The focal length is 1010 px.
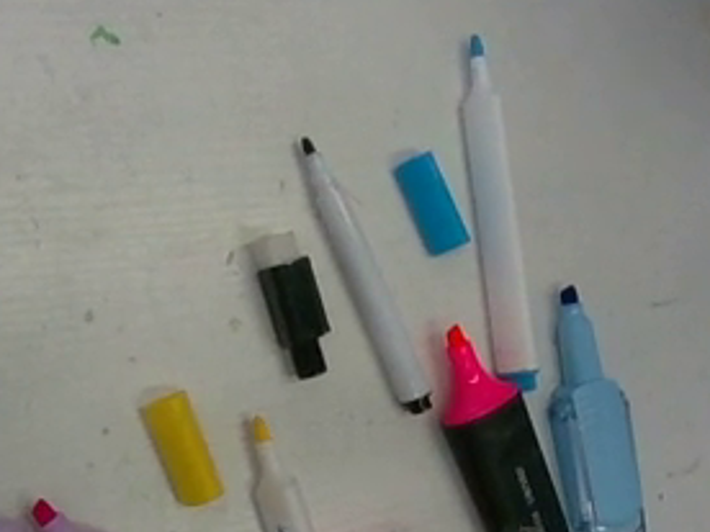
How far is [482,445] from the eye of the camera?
299 millimetres

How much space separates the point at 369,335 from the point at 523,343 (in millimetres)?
50

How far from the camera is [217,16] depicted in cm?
29.3

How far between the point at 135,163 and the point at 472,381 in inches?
4.62

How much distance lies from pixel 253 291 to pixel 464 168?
0.083 meters

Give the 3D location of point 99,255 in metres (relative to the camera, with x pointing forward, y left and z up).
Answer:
(0.267, 0.069, 0.003)

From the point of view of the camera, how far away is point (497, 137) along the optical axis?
32.2cm

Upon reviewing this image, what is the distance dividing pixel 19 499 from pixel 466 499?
0.137m

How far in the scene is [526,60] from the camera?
0.342m

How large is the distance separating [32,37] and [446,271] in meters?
0.139

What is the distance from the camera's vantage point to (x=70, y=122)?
0.881 ft

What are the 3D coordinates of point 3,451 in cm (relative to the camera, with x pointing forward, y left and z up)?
(24.8, 9.0, -4.7)

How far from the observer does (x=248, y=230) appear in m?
0.288

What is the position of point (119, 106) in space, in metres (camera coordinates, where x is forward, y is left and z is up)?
(0.275, 0.064, 0.043)

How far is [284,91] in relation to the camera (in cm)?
29.9

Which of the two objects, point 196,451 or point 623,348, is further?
point 623,348

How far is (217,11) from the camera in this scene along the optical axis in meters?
0.293

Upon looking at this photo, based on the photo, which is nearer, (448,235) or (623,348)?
(448,235)

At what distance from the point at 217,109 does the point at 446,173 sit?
76mm

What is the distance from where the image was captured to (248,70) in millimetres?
295

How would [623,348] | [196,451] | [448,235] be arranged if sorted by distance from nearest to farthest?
[196,451]
[448,235]
[623,348]

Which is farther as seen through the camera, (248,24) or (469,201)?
(469,201)

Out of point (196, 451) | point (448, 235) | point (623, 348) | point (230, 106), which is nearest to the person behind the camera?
point (196, 451)
